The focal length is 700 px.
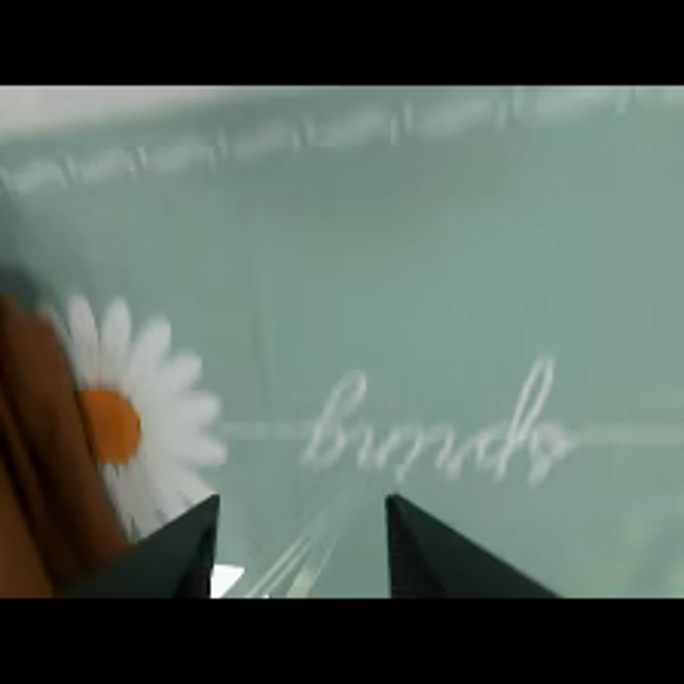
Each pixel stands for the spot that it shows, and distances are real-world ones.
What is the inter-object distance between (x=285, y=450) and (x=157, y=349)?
7.0 centimetres

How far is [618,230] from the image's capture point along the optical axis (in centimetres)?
22.0

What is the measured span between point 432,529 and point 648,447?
4.25 inches

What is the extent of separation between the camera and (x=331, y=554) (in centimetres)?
29.3

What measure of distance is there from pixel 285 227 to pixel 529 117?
0.092 metres

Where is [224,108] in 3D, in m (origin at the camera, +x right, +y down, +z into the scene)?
(-0.027, -0.100, 0.258)

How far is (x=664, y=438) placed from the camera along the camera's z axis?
0.230m

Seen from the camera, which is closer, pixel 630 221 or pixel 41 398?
pixel 630 221

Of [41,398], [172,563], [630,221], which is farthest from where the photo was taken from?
[41,398]

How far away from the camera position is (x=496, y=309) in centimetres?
24.1

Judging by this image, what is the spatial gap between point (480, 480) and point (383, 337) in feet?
0.211

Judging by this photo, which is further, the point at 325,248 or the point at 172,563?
the point at 325,248

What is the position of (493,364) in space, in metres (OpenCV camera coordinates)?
(0.069, -0.005, 0.246)

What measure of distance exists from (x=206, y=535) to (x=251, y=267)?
5.15 inches

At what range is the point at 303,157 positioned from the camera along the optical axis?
9.93 inches

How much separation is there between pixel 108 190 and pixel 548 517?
213mm

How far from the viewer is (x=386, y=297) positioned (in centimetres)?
25.6

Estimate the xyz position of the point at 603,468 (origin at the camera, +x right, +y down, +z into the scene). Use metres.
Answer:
(0.105, 0.031, 0.241)

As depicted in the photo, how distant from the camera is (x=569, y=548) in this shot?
25.3 cm

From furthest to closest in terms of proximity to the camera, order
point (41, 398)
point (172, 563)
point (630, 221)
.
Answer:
point (41, 398), point (630, 221), point (172, 563)

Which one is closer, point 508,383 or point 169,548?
point 169,548

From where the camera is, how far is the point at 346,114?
0.793ft

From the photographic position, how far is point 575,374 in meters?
0.236
